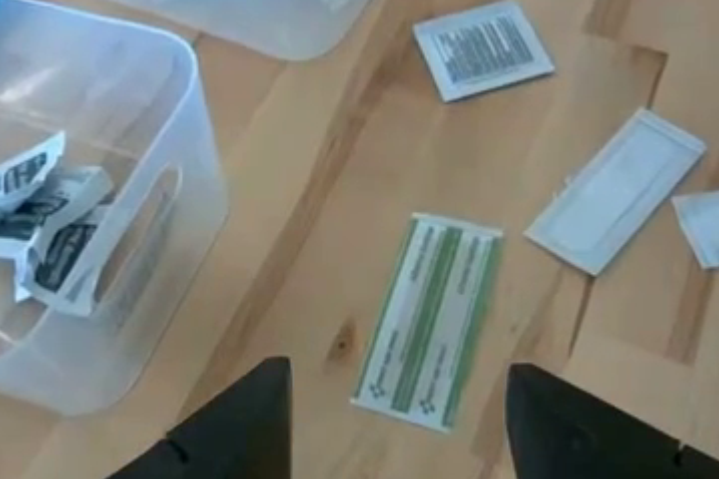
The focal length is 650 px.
From the camera's view, the greenish strip at (429, 303) is on which side of the white printed packet at (3, 189): left or right? -> Right
Reading the image from left to right, which do you come to first, the greenish strip at (429, 303) or the small white packet at (585, 227)? -> The greenish strip
If someone blew on the white printed packet at (3, 189) from the side facing the middle of the photo, which way would it drift in the image, right or left? -> Left
To grab the small white packet at (585, 227), should the gripper move toward the right or left side of the image? -> Right
